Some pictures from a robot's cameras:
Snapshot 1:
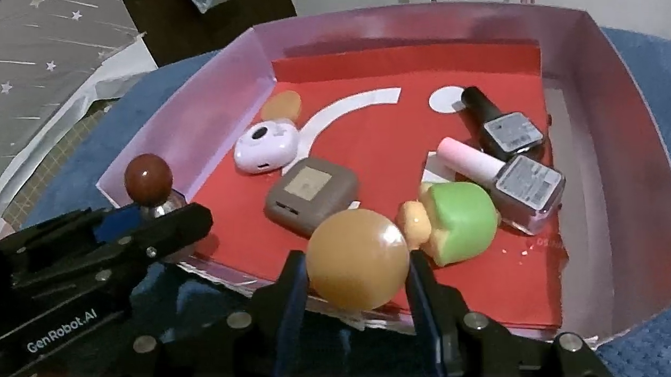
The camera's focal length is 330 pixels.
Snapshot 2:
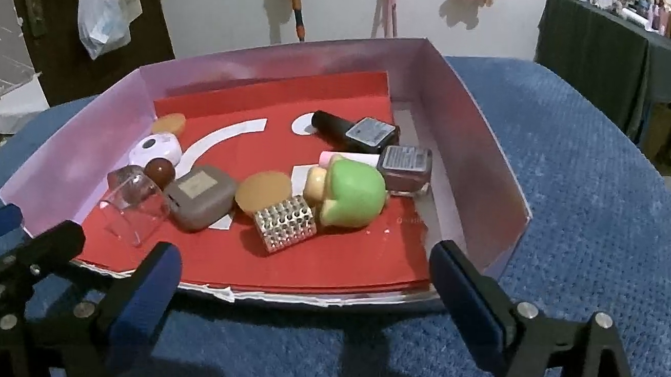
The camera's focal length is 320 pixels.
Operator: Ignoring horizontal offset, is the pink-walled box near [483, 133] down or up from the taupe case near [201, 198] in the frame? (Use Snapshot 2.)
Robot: up
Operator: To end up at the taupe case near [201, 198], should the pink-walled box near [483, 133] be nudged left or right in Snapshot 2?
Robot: left
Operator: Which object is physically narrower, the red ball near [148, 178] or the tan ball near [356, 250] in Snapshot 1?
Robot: red ball
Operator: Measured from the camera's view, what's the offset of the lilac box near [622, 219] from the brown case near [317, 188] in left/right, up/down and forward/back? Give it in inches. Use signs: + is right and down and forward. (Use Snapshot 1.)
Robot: (+6.3, +0.6, -2.5)
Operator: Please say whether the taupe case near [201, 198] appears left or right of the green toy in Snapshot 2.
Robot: left
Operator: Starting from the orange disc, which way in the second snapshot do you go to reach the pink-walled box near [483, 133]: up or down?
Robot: up
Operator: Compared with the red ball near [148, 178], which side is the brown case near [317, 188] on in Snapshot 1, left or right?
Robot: right
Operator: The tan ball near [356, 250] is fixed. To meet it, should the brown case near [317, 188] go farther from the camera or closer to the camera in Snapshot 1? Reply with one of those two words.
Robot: closer
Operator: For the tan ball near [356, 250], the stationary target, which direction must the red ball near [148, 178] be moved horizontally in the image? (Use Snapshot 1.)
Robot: right
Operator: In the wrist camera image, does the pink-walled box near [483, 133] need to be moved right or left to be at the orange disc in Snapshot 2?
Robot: left
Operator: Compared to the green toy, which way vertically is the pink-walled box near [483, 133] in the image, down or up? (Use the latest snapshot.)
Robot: up
